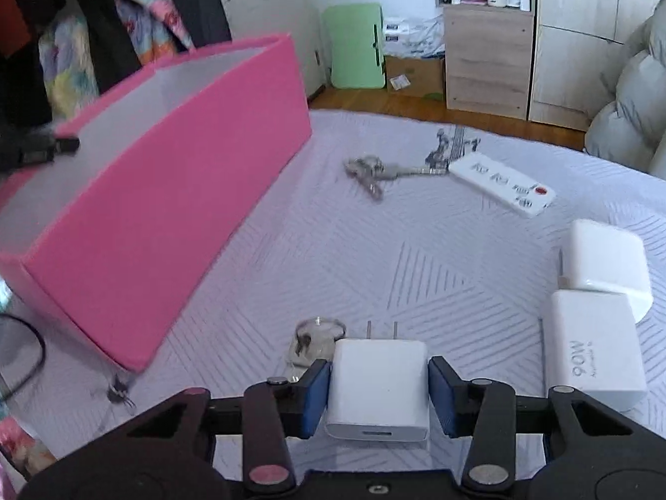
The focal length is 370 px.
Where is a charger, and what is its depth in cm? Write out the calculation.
Position in the image: (378, 394)
Edges: (329, 388), (427, 392)
Size in the image = √((427 - 329)² + (392 - 388)²) = 98 px
Physical size ≈ 3.4 cm
Distance = focal length × physical size / size in the image = 370 × 3.4 / 98 = 12.8 cm
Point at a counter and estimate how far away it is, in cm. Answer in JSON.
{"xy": [433, 276], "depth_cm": 22.4}
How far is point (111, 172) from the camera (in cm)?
14.9
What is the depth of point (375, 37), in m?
1.952
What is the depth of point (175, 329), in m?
0.216
